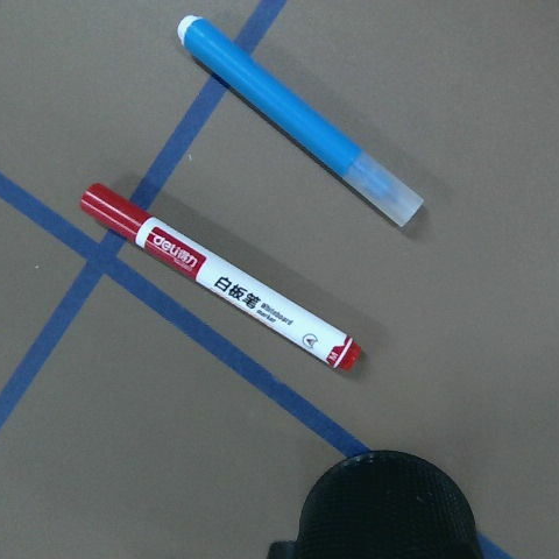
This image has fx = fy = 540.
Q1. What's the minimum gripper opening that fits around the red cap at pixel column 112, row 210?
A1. 1.4 centimeters

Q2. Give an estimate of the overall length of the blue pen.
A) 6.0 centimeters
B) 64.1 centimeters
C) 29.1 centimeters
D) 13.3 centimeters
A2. D

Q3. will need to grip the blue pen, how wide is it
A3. 1.5 centimeters

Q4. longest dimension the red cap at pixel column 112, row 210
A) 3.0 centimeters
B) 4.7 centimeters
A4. A

